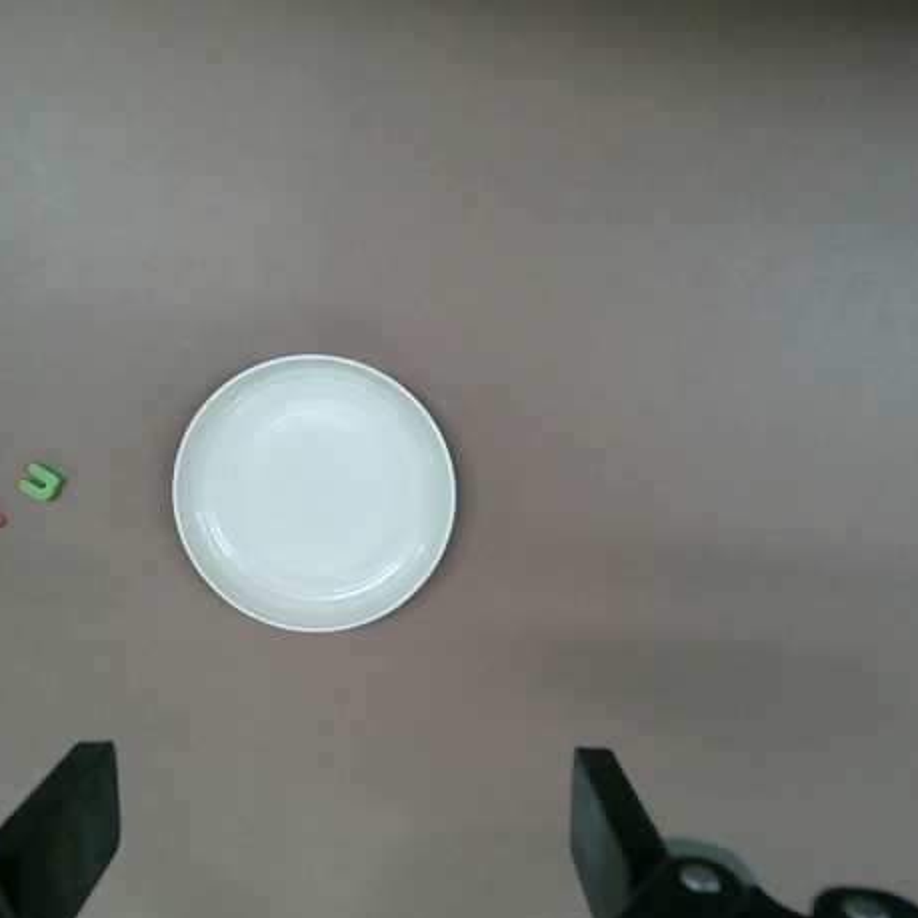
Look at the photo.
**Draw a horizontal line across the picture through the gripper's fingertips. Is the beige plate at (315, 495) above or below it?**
above

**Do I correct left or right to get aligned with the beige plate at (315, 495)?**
left

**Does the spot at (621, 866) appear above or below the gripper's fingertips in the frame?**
below

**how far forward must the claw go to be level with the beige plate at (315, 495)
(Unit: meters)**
0.40 m

